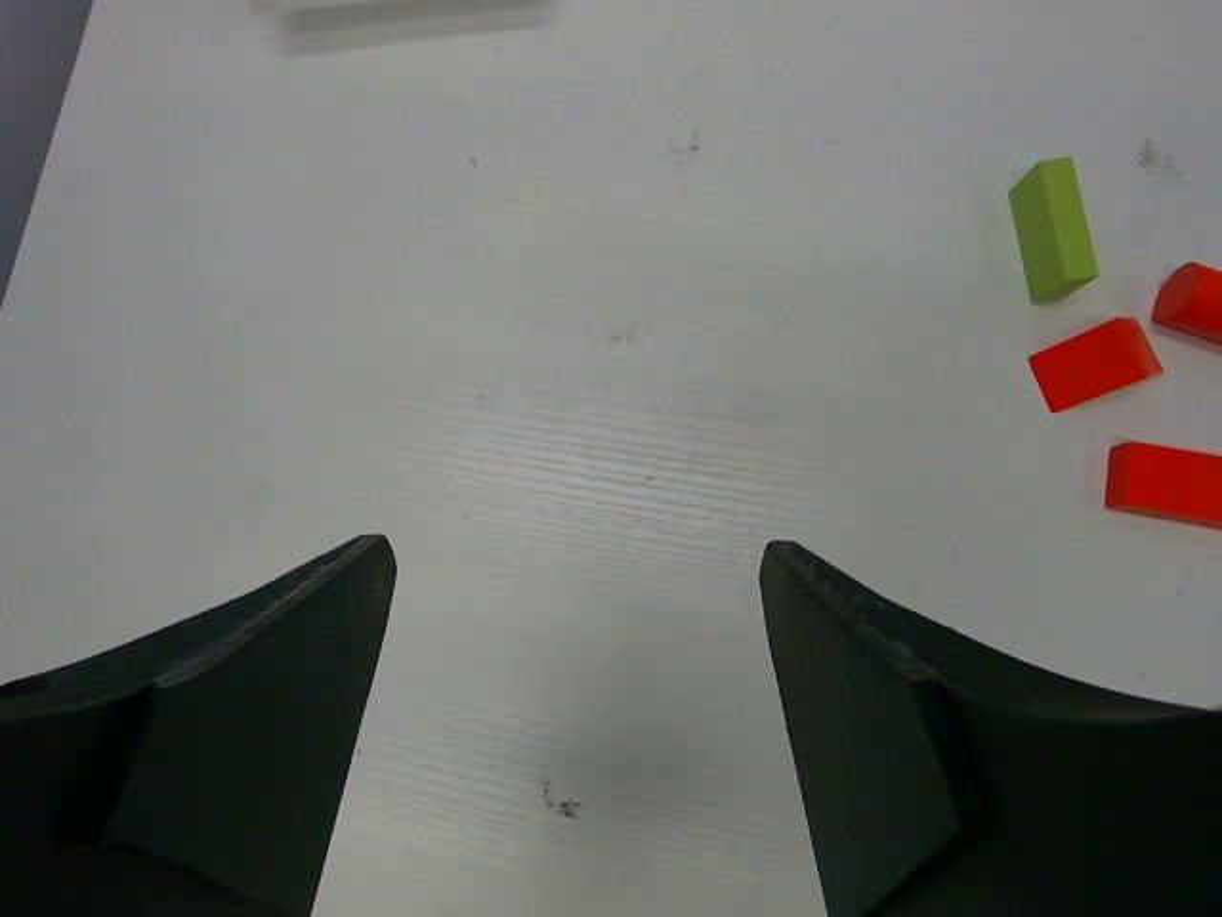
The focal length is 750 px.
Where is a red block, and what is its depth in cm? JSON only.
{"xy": [1110, 358], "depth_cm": 28.1}
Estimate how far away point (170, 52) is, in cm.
34.0
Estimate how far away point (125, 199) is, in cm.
33.0
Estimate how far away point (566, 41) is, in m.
0.329
